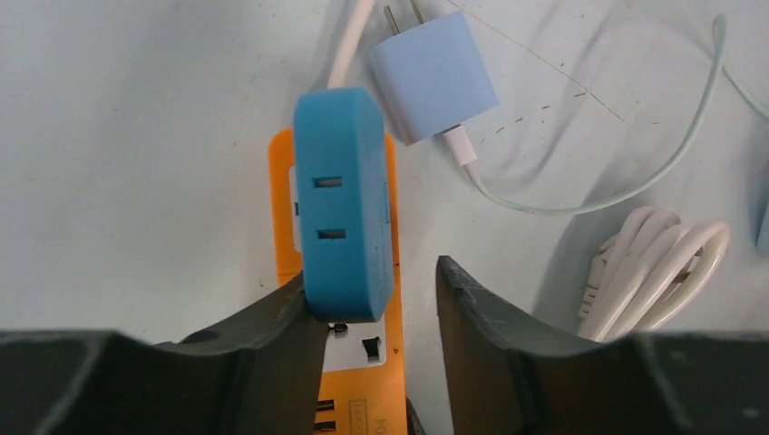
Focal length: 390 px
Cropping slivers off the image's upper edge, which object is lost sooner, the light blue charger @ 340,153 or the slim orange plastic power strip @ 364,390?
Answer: The light blue charger.
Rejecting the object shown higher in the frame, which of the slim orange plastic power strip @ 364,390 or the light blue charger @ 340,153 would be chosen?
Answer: The slim orange plastic power strip.
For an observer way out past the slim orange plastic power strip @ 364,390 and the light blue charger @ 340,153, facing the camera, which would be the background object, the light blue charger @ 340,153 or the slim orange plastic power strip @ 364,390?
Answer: The light blue charger.
